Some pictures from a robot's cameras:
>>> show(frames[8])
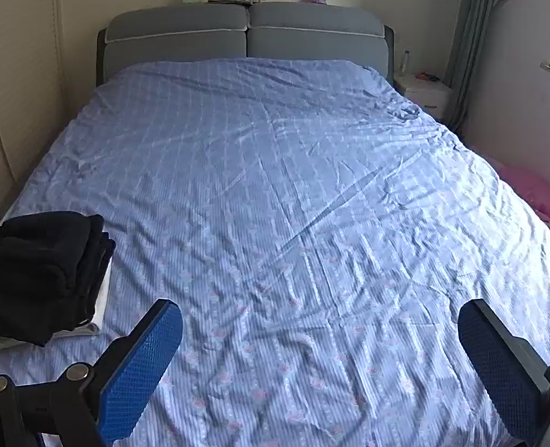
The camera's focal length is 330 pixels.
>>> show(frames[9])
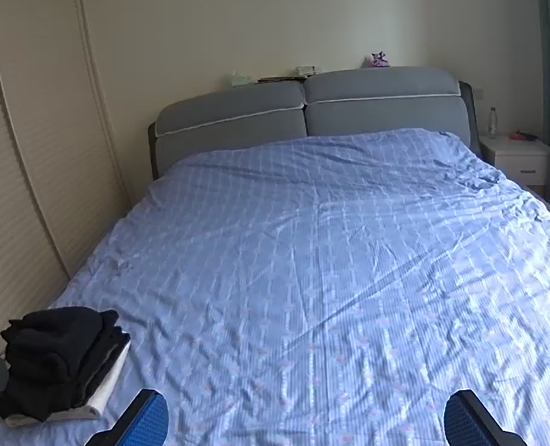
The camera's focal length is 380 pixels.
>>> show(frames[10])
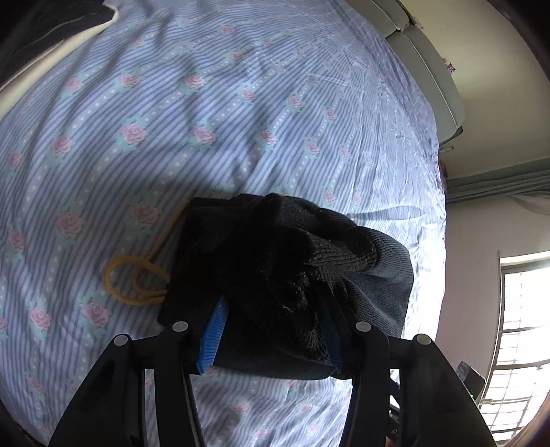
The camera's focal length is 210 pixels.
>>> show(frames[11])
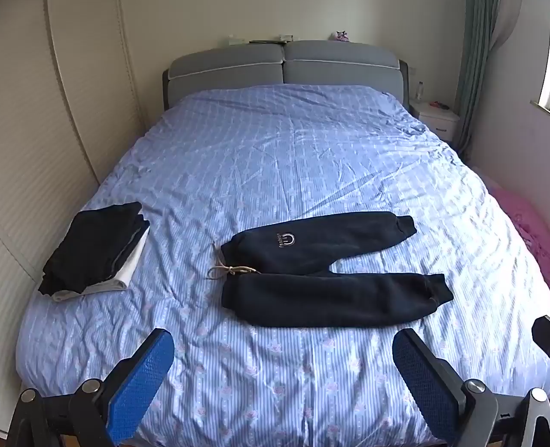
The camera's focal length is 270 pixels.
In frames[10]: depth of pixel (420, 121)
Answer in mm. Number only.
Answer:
780
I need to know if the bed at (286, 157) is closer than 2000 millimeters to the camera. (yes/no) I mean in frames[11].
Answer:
yes
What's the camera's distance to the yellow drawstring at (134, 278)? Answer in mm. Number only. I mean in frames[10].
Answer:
128
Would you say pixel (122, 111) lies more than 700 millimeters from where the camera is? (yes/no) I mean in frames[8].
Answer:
yes
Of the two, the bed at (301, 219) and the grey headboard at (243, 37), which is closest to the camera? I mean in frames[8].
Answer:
bed
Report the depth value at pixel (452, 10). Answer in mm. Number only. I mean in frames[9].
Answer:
1876
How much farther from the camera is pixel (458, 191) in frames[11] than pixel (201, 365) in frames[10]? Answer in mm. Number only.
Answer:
753
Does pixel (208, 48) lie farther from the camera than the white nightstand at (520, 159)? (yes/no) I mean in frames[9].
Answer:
yes
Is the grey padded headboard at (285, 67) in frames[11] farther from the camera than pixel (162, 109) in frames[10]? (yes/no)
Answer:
yes
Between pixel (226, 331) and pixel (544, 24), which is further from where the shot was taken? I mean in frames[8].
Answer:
pixel (544, 24)
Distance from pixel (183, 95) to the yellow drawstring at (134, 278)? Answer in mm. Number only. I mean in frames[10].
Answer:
168
